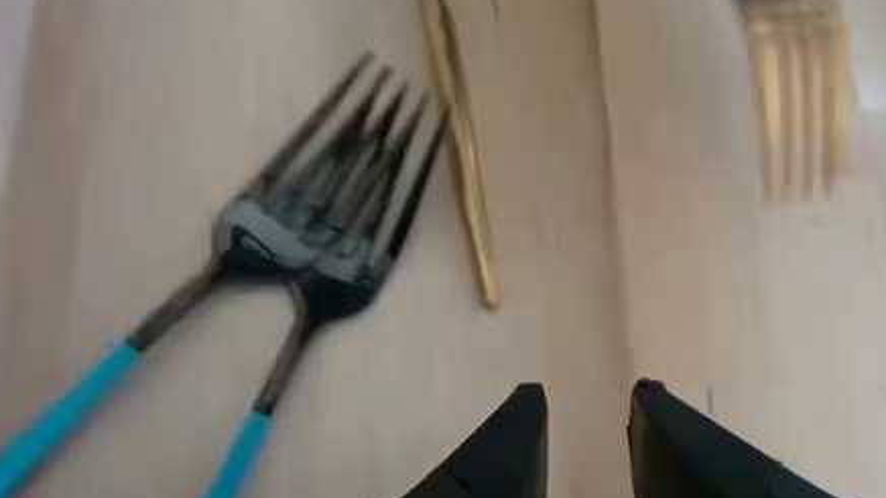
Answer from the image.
moving the gripper 30 mm forward: do the fingertips end up short of the blue-handled steel fork seen at (x=307, y=232)? Yes.
I'm trying to figure out which is farther from the gripper's fingertips, the dark fork seen at (x=348, y=220) or the long gold handle seen at (x=439, y=27). Which is it? long gold handle
Would you say the claw sits to the left of the blue-handled steel fork seen at (x=307, y=232)? No.
In this photo, would you say the blue-handled steel fork seen at (x=307, y=232) is down or up from the long gold handle seen at (x=439, y=27)? down
